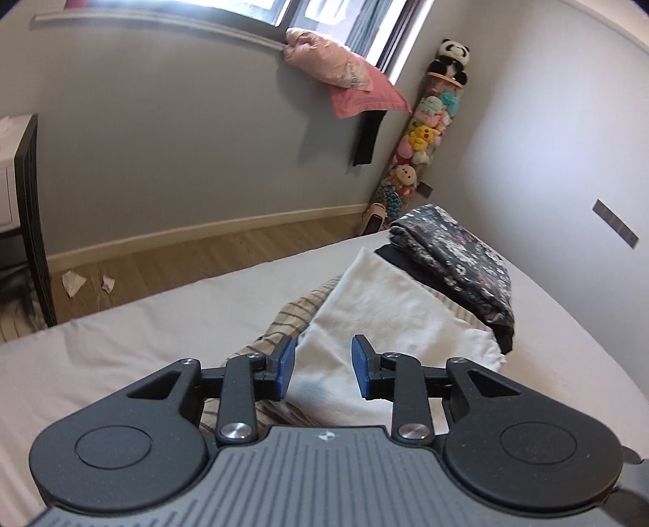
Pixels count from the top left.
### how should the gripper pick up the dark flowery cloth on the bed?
pinch a loose fold near the edge and lift it slowly so it doesn't drag the other cloths along.

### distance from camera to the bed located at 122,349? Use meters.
0.31

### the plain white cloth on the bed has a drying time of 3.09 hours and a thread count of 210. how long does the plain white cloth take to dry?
the plain white cloth takes 3.09 hours to dry.

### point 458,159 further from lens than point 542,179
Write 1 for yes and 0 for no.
1

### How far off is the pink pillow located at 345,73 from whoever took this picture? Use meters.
1.07

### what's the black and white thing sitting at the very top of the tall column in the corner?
a panda plush toy

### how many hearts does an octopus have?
an octopus has three hearts.

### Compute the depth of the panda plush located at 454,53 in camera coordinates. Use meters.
1.48

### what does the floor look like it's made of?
wood or wood-look planks

